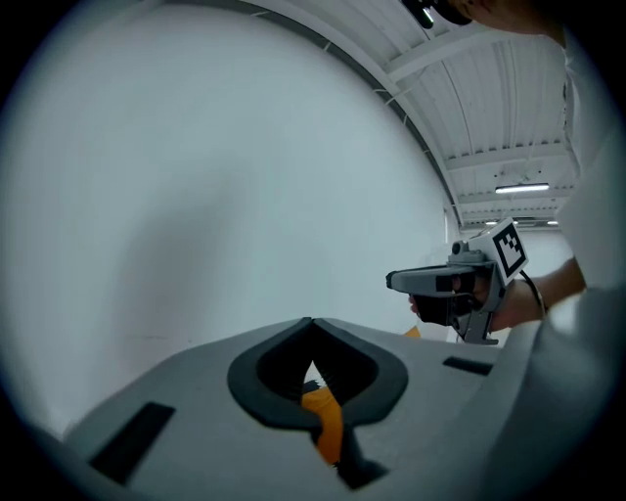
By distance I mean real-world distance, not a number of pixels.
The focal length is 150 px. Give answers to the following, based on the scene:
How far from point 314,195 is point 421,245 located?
122.4 centimetres

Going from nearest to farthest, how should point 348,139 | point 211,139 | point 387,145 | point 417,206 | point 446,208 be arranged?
point 211,139 < point 348,139 < point 387,145 < point 417,206 < point 446,208

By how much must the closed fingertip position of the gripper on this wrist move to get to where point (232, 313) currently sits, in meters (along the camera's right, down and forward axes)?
(-0.244, 0.141, 0.280)

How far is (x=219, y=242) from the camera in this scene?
37.6 cm

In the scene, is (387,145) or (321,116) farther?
(387,145)

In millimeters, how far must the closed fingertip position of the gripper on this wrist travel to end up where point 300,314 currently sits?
447

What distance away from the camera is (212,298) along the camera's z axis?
36.2 cm

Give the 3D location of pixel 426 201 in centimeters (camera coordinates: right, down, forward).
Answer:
(133.6, -55.2, 141.2)

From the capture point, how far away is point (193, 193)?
33.1 cm

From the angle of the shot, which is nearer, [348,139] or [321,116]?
[321,116]

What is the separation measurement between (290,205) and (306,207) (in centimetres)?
6.3

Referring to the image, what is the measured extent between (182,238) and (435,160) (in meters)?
3.128

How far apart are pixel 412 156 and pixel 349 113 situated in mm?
1025

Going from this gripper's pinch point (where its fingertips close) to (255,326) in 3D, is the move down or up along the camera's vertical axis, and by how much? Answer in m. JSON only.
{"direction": "down", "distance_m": 0.196}

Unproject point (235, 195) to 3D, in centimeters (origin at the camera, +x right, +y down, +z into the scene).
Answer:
(-22.6, -15.9, 39.7)

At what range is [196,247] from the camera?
34.1cm

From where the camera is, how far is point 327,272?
22.85 inches

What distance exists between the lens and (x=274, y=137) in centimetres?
45.8

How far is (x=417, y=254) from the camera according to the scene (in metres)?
1.131

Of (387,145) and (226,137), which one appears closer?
(226,137)

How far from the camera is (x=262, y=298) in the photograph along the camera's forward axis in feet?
1.449

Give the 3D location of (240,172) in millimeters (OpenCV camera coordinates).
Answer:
(-221, -235, 402)

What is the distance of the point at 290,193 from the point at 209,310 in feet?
1.493

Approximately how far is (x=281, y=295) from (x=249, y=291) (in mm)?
105

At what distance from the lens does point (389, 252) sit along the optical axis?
2.786 ft

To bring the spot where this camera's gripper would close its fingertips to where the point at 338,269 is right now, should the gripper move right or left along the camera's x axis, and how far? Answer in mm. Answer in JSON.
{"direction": "right", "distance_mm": 108}

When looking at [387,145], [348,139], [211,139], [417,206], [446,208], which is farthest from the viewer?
[446,208]
